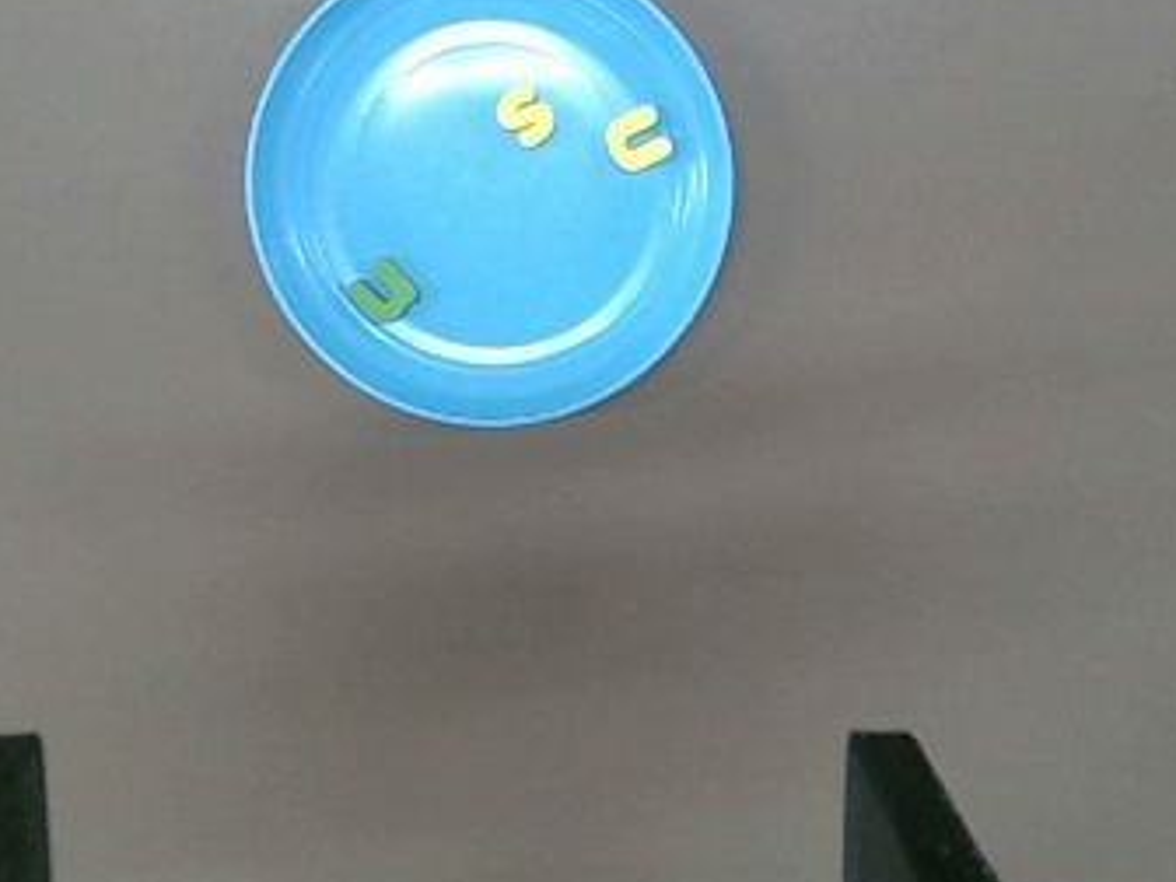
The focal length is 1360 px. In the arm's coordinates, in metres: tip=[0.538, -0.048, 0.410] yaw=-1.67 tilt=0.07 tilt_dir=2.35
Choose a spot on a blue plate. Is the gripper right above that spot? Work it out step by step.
Blue plate: at (491, 330)
Spot straight below the gripper: (555, 259)
Gap right in the picture ≈ -0.027 m
Gap up in the picture ≈ -0.029 m
Picture right, in the arm's axes = (cos(yaw), sin(yaw)) = (cos(-1.67), sin(-1.67)) = (-0.099, -0.995)
Picture up, in the arm's axes = (-sin(yaw), cos(yaw)) = (0.995, -0.099)
Move = gap right × picture right + gap up × picture up = -0.027 × (-0.099, -0.995) + (-0.029) × (0.995, -0.099) = (-0.026, 0.030) m
Target = tip + move = (0.538, -0.048) + (-0.026, 0.030) = (0.512, -0.018) m
Distance to move = √((-0.026)² + 0.030²) = 0.040 m
Lined up (within 0.02 m)? 0.040 ≥ 0.02, so no
